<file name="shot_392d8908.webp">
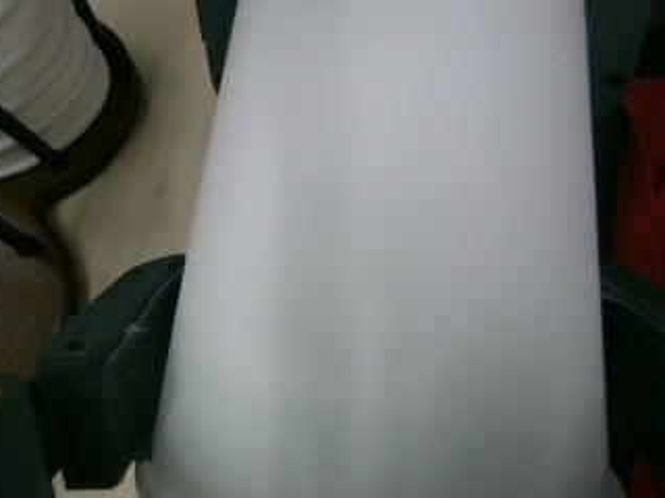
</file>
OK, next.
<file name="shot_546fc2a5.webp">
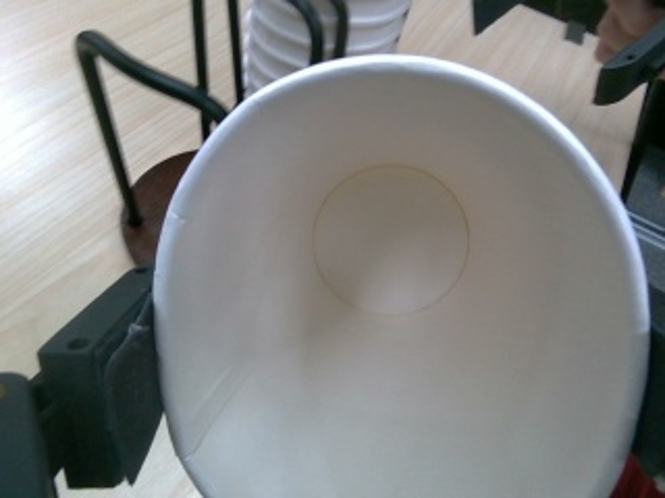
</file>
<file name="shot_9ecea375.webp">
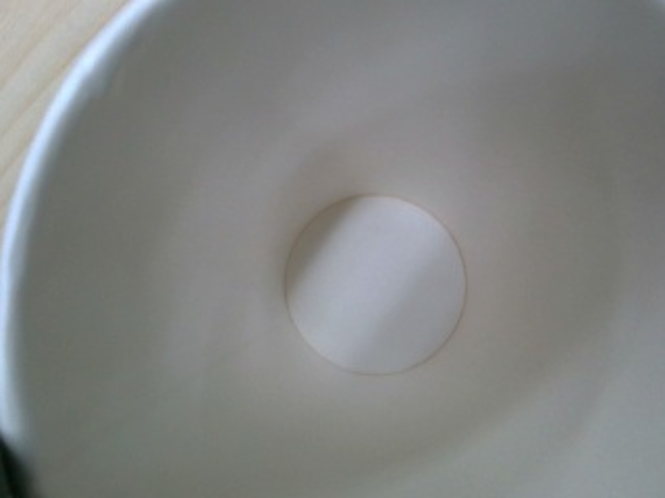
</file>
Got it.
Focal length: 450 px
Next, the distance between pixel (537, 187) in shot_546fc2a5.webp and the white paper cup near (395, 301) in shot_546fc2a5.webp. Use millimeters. 60 millimeters
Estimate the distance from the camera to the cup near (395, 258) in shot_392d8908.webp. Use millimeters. 54 millimeters
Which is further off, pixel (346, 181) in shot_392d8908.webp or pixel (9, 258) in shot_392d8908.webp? pixel (9, 258) in shot_392d8908.webp
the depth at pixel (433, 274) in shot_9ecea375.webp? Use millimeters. 127 millimeters
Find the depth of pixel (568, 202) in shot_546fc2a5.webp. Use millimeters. 73 millimeters
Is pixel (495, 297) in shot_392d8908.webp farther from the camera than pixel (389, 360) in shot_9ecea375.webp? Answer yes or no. no
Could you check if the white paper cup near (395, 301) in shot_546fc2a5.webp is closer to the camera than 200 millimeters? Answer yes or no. yes
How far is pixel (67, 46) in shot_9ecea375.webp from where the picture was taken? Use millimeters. 158 millimeters
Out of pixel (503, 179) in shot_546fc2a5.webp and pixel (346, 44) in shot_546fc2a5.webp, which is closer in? pixel (503, 179) in shot_546fc2a5.webp
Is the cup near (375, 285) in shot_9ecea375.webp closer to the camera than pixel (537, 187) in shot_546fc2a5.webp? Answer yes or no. no
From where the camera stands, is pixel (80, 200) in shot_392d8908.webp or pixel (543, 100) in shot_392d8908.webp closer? pixel (543, 100) in shot_392d8908.webp
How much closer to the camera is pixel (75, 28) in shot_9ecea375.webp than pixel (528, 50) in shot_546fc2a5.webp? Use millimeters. 300 millimeters
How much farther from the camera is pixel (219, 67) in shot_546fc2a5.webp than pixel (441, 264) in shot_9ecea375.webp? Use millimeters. 232 millimeters
